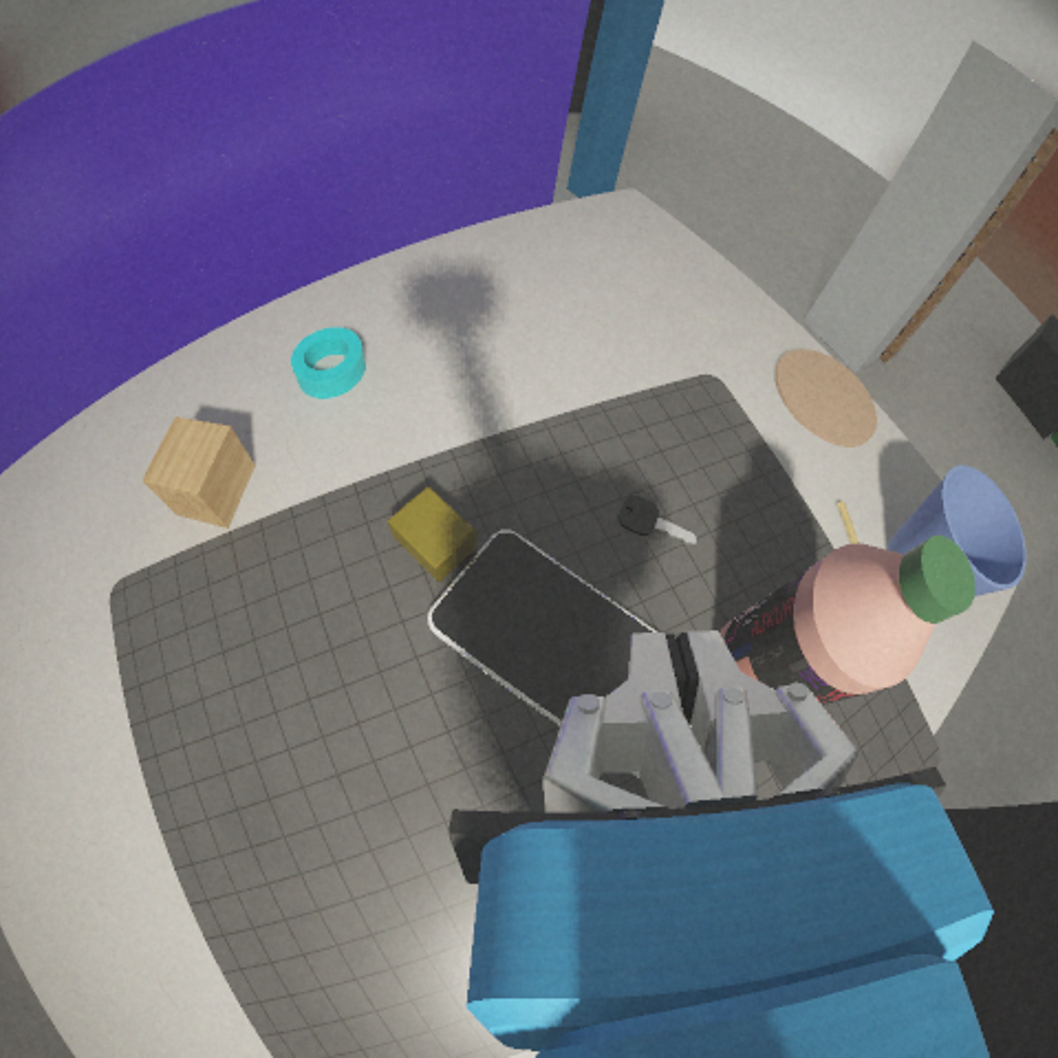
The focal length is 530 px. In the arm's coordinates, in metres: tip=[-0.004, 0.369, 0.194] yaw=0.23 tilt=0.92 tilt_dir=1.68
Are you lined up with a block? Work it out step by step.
Block: at (433, 534)
Spot straight below the gripper: (579, 711)
Gap right in the image ≈ -0.079 m
Gap up in the image ≈ 0.087 m
Image right, in the arm's axes = (cos(yaw), sin(yaw)) = (cos(0.23), sin(0.23)) = (0.974, 0.228)
Image up, in the arm's axes = (-sin(yaw), cos(yaw)) = (-0.228, 0.974)
Move = gap right × image right + gap up × image up = -0.079 × (0.974, 0.228) + 0.087 × (-0.228, 0.974) = (-0.097, 0.067) m
Target = tip + move = (-0.004, 0.369) + (-0.097, 0.067) = (-0.101, 0.436) m
Distance to move = √((-0.097)² + 0.067²) = 0.118 m
Lined up (within 0.02 m)? 0.118 ≥ 0.02, so no
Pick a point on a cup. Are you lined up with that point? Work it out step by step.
Cup: at (973, 525)
Spot straight below the gripper: (579, 711)
Gap right in the image ≈ 0.295 m
Gap up in the image ≈ 0.108 m
Image right, in the arm's axes = (cos(yaw), sin(yaw)) = (cos(0.23), sin(0.23)) = (0.974, 0.228)
Image up, in the arm's axes = (-sin(yaw), cos(yaw)) = (-0.228, 0.974)
Move = gap right × image right + gap up × image up = 0.295 × (0.974, 0.228) + 0.108 × (-0.228, 0.974) = (0.263, 0.172) m
Target = tip + move = (-0.004, 0.369) + (0.263, 0.172) = (0.259, 0.541) m
Distance to move = √(0.263² + 0.172²) = 0.314 m
Lined up (within 0.02 m)? 0.314 ≥ 0.02, so no
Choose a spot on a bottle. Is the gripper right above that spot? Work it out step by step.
Bottle: at (851, 618)
Spot straight below the gripper: (579, 711)
Gap right in the image ≈ 0.087 m
Gap up in the image ≈ 0.019 m
Image right, in the arm's axes = (cos(yaw), sin(yaw)) = (cos(0.23), sin(0.23)) = (0.974, 0.228)
Image up, in the arm's axes = (-sin(yaw), cos(yaw)) = (-0.228, 0.974)
Move = gap right × image right + gap up × image up = 0.087 × (0.974, 0.228) + 0.019 × (-0.228, 0.974) = (0.080, 0.038) m
Target = tip + move = (-0.004, 0.369) + (0.080, 0.038) = (0.076, 0.407) m
Distance to move = √(0.080² + 0.038²) = 0.089 m
Lined up (within 0.02 m)? 0.089 ≥ 0.02, so no
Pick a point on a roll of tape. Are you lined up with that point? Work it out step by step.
Roll of tape: at (325, 349)
Spot straight below the gripper: (579, 711)
Gap right in the image ≈ -0.179 m
Gap up in the image ≈ 0.234 m
Image right, in the arm's axes = (cos(yaw), sin(yaw)) = (cos(0.23), sin(0.23)) = (0.974, 0.228)
Image up, in the arm's axes = (-sin(yaw), cos(yaw)) = (-0.228, 0.974)
Move = gap right × image right + gap up × image up = -0.179 × (0.974, 0.228) + 0.234 × (-0.228, 0.974) = (-0.228, 0.187) m
Target = tip + move = (-0.004, 0.369) + (-0.228, 0.187) = (-0.232, 0.556) m
Distance to move = √((-0.228)² + 0.187²) = 0.295 m
Lined up (within 0.02 m)? 0.295 ≥ 0.02, so no
